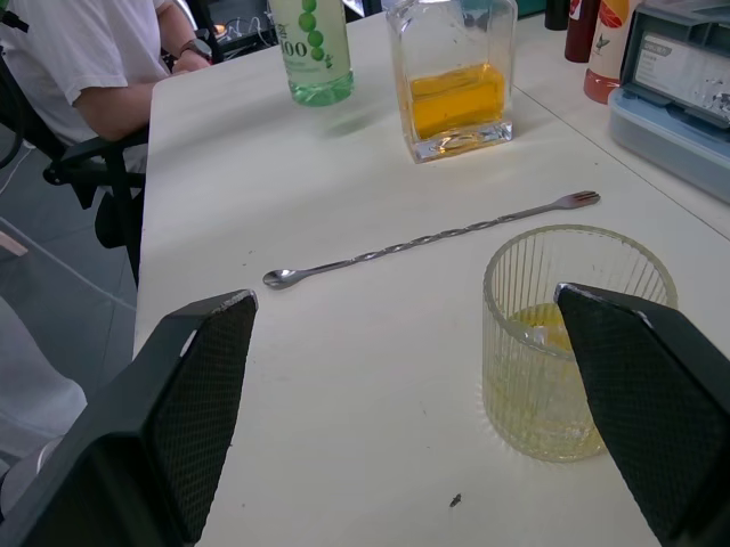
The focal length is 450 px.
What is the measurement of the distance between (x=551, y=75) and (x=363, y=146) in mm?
216

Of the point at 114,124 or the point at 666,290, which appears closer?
the point at 666,290

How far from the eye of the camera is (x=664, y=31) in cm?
31.1

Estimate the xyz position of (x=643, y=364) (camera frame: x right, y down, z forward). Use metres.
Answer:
(0.045, 0.015, 0.072)

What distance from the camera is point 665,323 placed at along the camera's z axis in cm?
7.2

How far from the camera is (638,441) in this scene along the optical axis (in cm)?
7.5

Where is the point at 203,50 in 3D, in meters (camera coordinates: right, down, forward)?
(-0.399, -0.542, 1.096)

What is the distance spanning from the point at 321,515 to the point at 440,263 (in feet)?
0.561

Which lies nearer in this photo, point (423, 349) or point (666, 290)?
point (666, 290)

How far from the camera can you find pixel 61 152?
3.132 feet

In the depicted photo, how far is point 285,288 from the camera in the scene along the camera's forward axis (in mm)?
315

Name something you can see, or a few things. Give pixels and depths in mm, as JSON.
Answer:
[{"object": "seated person", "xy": [91, 68], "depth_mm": 785}]

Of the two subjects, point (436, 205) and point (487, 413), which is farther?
point (436, 205)

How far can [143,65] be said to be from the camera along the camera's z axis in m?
0.910

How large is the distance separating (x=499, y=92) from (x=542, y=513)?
0.988ft

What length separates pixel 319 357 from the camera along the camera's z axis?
0.272 meters

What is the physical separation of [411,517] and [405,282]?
144 millimetres

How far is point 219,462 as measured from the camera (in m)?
0.078
